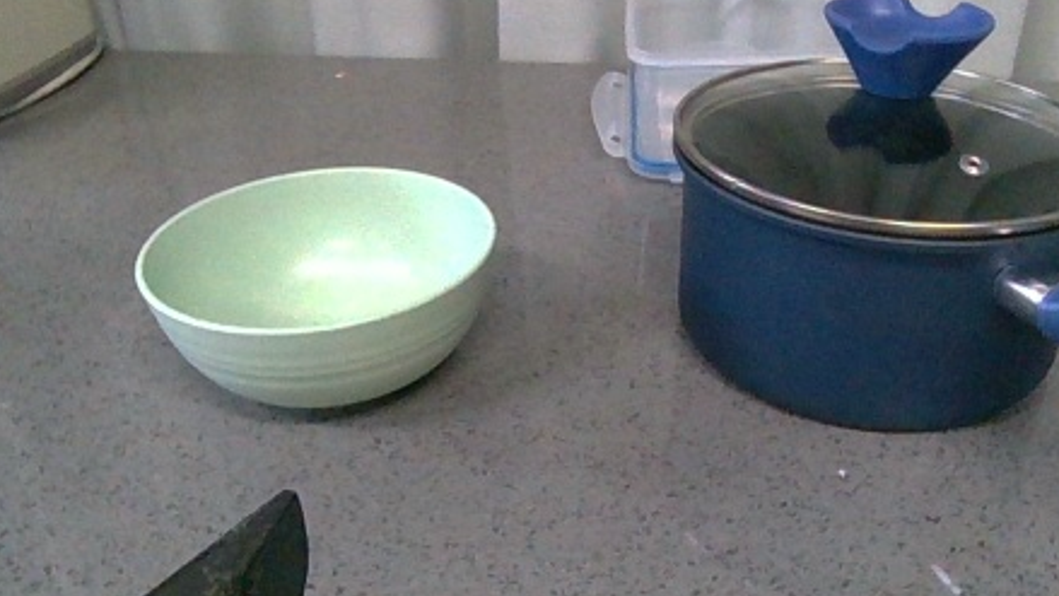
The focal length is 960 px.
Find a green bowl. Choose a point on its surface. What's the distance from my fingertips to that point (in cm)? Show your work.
Where the fingertips would meet: pixel (679, 519), depth ≈ 10.0 cm
Green bowl: pixel (317, 290), depth ≈ 42.4 cm
Forward = object depth − fingertip depth = 42.4 − 10.0 = 32.4 cm
Right of the fingertips ≈ -13.5 cm
Down from the fingertips ≈ -2.8 cm
Total distance = √(forward² + right² + down²) = √(32.4² + (-13.5)² + (-2.8)²) = 35.2 cm
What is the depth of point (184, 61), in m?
0.753
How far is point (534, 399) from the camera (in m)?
0.373
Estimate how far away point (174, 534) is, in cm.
31.1
